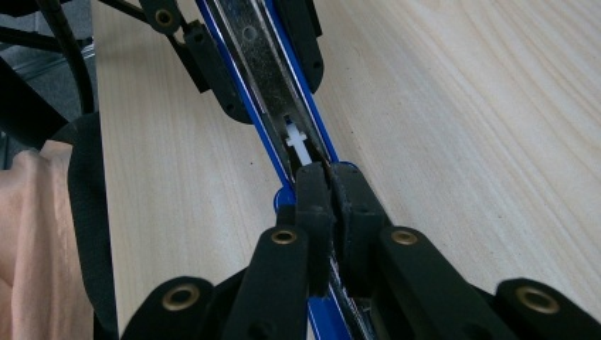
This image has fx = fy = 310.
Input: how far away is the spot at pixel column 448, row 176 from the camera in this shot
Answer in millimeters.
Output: 158
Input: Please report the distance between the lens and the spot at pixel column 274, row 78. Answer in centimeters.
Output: 9.3
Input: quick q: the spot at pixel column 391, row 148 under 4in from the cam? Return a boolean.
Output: false
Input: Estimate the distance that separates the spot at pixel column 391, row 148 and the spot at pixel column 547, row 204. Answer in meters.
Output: 0.077
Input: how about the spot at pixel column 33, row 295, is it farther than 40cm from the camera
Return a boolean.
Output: false
